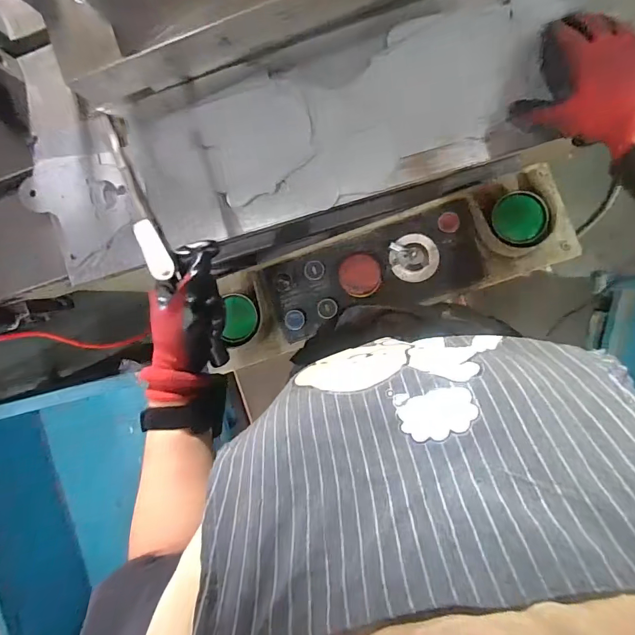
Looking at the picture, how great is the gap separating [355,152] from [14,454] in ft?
5.125

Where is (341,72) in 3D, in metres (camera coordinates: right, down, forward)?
(0.028, -0.294, 0.482)

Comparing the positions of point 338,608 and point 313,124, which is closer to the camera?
point 338,608

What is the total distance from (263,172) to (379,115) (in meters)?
0.158

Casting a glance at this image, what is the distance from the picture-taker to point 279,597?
0.193m

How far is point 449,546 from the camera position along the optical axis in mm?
188

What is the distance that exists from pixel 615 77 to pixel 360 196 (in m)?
0.265

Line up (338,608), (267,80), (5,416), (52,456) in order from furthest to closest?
(52,456), (5,416), (267,80), (338,608)

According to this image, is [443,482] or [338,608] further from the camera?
[443,482]

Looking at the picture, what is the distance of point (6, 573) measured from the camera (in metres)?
1.418

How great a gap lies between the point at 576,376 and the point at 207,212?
448mm

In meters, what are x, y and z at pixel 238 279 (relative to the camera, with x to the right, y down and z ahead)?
(-0.118, -0.056, 0.604)

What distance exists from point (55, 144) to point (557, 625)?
2.276ft

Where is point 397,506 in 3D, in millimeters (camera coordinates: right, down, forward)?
(43, 100, 213)

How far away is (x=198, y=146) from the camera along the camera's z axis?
0.506 meters

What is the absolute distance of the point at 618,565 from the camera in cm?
16.6

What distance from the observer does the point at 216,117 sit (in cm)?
48.7

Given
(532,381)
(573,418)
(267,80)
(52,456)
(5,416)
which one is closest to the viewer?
(573,418)

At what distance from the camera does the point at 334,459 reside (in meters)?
0.241

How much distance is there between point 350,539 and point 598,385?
0.161 m

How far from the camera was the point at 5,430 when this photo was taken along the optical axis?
132.8 cm

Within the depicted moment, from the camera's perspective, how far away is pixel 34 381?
5.655 feet

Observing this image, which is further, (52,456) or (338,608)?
(52,456)
